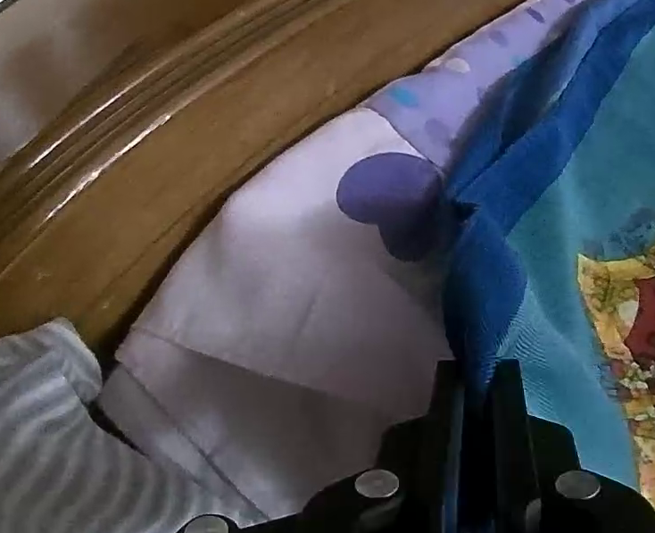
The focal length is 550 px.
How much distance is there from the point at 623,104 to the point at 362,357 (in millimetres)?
200

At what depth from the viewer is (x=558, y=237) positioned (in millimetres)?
208

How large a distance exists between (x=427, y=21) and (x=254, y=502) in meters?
0.22

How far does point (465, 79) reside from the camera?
251mm

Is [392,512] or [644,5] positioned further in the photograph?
[644,5]

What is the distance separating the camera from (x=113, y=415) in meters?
0.17

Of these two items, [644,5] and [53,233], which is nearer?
[53,233]

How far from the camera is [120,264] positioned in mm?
179

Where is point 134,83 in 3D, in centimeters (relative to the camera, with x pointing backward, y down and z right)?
(-15.4, -5.3, -6.2)

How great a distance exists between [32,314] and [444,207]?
0.510 ft

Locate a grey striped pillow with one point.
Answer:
(18, 490)

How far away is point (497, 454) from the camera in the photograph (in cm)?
8.6

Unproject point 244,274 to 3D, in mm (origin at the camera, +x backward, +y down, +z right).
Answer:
(-197, 3, -30)

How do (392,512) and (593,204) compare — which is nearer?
(392,512)

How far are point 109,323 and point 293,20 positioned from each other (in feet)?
0.41

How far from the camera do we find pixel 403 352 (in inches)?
7.21

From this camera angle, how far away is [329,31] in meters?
0.20

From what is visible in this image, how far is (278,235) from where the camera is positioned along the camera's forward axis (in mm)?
204
